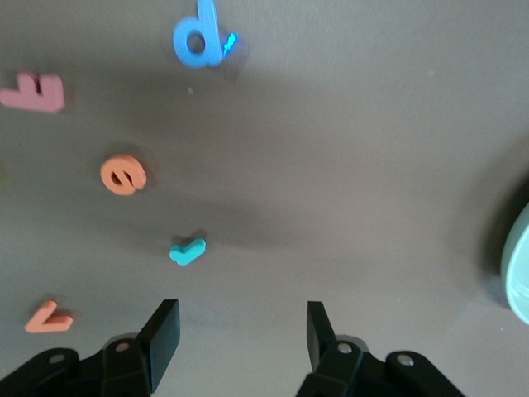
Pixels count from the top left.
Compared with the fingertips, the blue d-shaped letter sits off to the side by 2.2 cm to the left.
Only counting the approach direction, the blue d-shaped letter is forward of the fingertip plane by 2.4 cm.
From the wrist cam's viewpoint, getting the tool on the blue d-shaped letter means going up.
